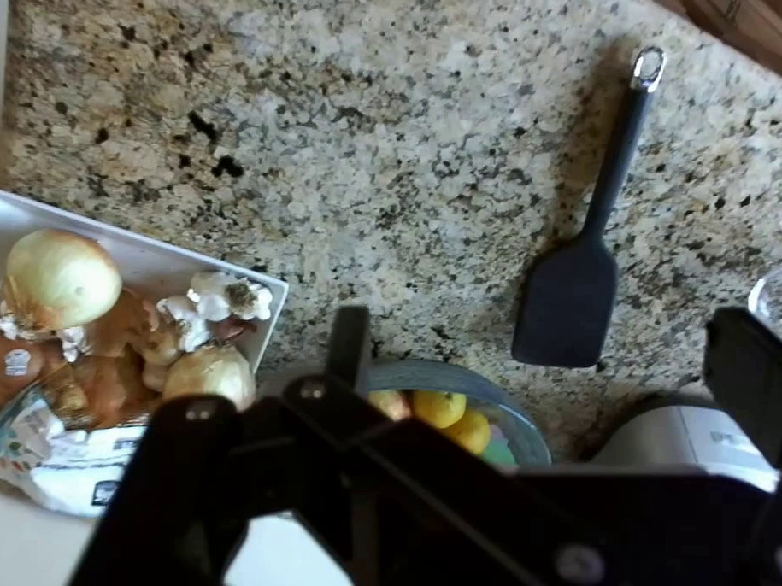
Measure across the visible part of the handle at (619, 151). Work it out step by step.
True size ≈ 17.0 cm
Endpoints: (590, 237), (655, 47)
Size in pixels = sqrt((655 - 590)^2 + (237 - 47)^2) = 201 px
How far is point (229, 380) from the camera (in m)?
0.642
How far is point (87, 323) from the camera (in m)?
0.629
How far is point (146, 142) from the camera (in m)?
0.538
